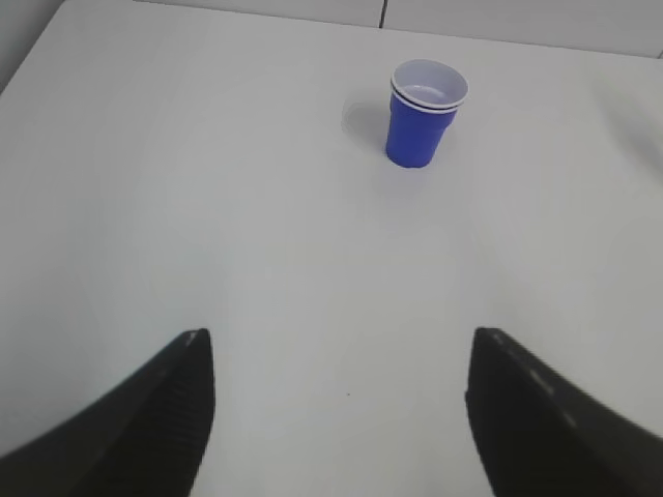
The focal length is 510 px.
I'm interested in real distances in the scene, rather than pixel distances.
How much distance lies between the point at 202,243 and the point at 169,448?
1.126ft

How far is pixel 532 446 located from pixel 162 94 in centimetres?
53.1

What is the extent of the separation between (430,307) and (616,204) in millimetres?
246

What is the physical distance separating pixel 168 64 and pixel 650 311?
1.755 ft

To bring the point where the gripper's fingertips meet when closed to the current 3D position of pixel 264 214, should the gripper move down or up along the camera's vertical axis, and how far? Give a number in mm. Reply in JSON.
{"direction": "up", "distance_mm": 47}

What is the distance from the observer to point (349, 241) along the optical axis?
0.445 m

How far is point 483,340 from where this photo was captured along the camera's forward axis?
0.110 metres

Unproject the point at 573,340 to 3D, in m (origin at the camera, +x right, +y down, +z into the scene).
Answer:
(0.192, 0.086, 0.407)

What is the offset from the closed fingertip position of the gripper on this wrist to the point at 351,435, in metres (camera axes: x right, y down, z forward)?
(0.011, 0.104, 0.221)

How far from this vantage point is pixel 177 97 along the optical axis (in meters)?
0.539

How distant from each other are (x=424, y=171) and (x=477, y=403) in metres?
0.416

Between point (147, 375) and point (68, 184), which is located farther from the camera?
point (68, 184)

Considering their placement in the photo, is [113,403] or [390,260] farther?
[390,260]

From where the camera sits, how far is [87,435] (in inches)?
2.97

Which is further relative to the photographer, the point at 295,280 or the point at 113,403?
the point at 295,280

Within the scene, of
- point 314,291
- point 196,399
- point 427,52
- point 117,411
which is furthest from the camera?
point 427,52

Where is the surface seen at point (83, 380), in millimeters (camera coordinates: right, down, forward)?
(-166, 100, 345)

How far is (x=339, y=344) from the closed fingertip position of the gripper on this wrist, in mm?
266

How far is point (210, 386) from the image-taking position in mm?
116

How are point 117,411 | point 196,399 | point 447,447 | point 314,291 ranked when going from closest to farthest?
1. point 117,411
2. point 196,399
3. point 447,447
4. point 314,291

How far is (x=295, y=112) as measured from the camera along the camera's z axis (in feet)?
1.793

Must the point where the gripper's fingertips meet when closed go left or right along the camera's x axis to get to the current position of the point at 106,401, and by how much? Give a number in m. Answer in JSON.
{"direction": "left", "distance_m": 0.040}

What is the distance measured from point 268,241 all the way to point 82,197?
16.5 cm

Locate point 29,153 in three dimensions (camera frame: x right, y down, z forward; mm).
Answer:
(-274, -71, 466)

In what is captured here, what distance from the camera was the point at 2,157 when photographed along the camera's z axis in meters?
0.459

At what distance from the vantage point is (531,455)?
0.088 meters

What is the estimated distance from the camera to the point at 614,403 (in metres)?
0.377
